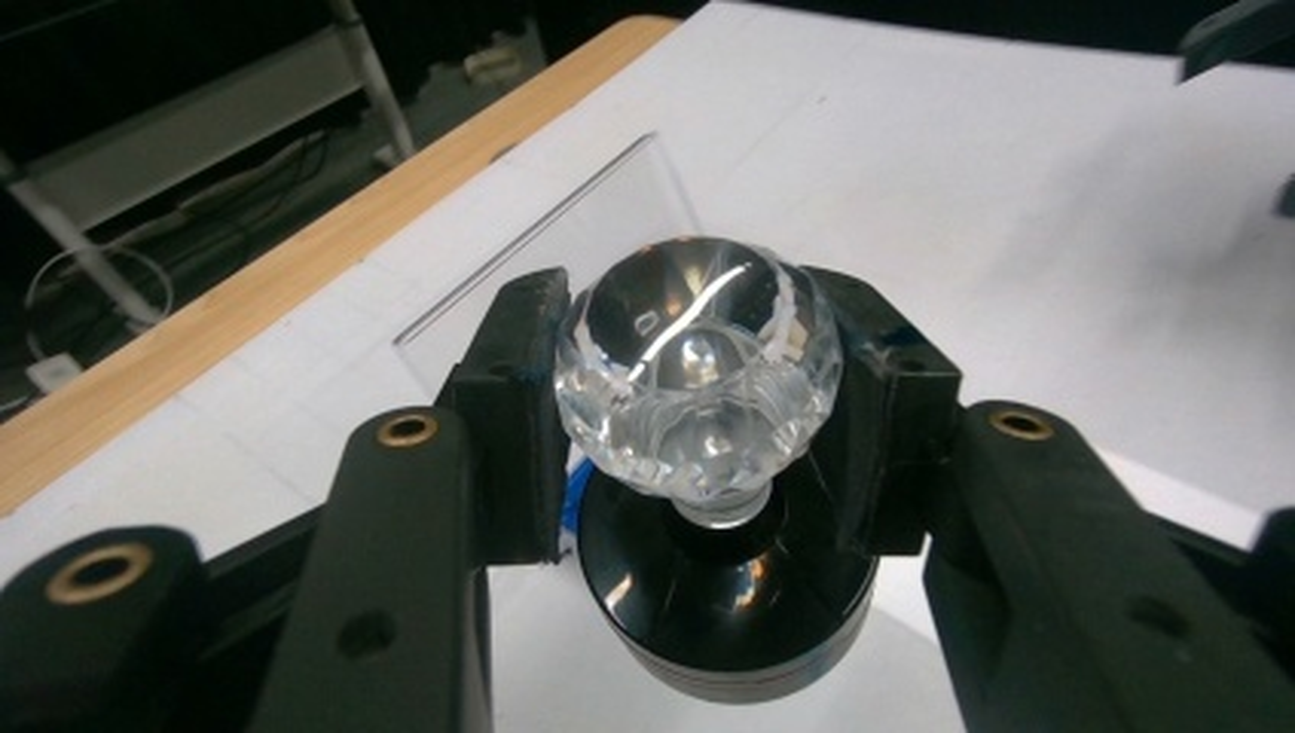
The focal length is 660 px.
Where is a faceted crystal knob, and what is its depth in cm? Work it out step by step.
Position in the image: (697, 346)
Opposite edges: (629, 483), (763, 250)
Size in the image = sqrt((763 - 629)^2 + (483 - 250)^2) = 269 px
Actual size ≈ 4.0 cm
Distance = focal length * actual size / size in the image = 660 * 4.0 / 269 = 9.8 cm
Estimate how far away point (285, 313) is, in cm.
36.9
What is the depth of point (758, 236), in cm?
36.3
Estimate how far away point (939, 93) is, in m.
0.439
